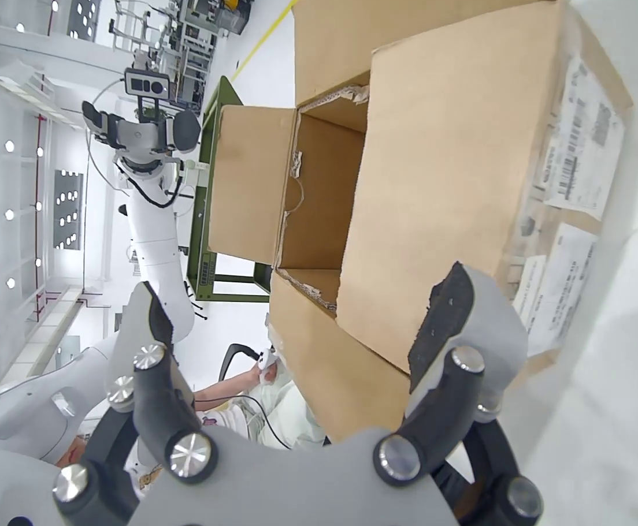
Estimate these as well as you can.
the point at (360, 499) z distance from camera (metres) = 0.052
viewer distance to the point at (537, 176) (metres) = 0.149
distance between the point at (360, 499) and the point at (63, 133) (metres) = 8.382
depth to the point at (351, 365) (metres) = 0.253
closer: the point at (63, 133) or the point at (446, 438) = point at (446, 438)
distance from the point at (351, 365) to the point at (567, 409) (metres) = 0.203
